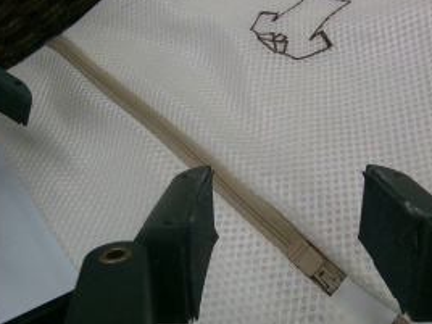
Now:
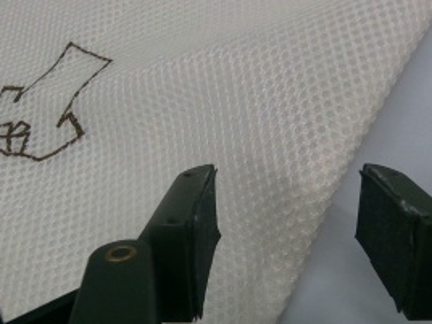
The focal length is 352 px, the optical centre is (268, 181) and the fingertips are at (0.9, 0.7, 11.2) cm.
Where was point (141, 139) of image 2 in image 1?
[376, 54]
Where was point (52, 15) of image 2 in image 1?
out of view
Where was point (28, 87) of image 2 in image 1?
[282, 13]
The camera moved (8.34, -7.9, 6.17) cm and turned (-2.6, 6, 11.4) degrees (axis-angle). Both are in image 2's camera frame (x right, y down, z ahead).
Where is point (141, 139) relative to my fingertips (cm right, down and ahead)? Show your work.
In image 1: (376, 54)
Lens distortion: small
With the camera's turn undone = (376, 54) rotated by (2.6, -6, -11.4) degrees = (310, 24)
Parallax in x = 310 - 141 = 169 px
Pixels from centre = 310 - 268 = 42 px
Depth = (focal length · move right - pixels from centre · move ahead) / parallax = (352 · 8.34 - 42 · 6.17) / 169 = (2935.68 - 259.14) / 169 = 2676.54 / 169 = 15.8 cm
Right of the camera = (x - centre x) · depth / focal length = (141 - 268) · 15.8 / 352 = -5.7 cm
Down from the camera = (y - centre y) · depth / focal length = (139 - 181) · 15.8 / 352 = -1.9 cm
Offset = (right, down, depth) - fingertips = (-5.7, -1.9, 15.8) - (0.9, 0.7, 11.2) = (-6.6, -2.6, 4.6) cm
Between the fingers? no
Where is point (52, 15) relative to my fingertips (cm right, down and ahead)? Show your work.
In image 1: out of view, so can't triangulate
Estimated depth ≈ 19.9 cm
Right of the camera ≈ -12.4 cm
Down from the camera ≈ -9.5 cm
Offset = (right, down, depth) - fingertips = (-12.4, -9.5, 19.9) - (0.9, 0.7, 11.2) = (-13.3, -10.2, 8.7) cm
Between the fingers? no
